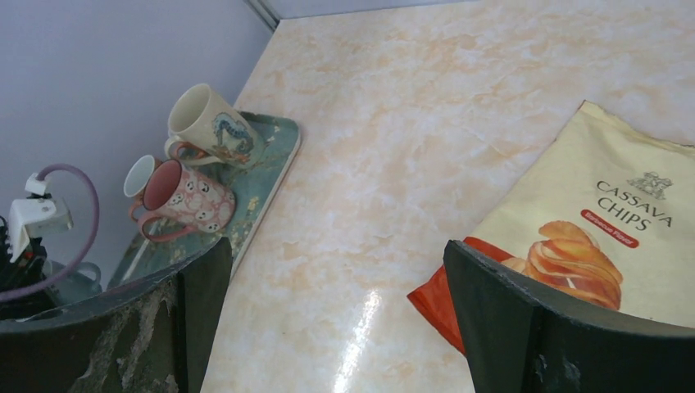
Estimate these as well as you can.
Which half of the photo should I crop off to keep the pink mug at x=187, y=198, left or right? right
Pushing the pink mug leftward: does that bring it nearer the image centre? no
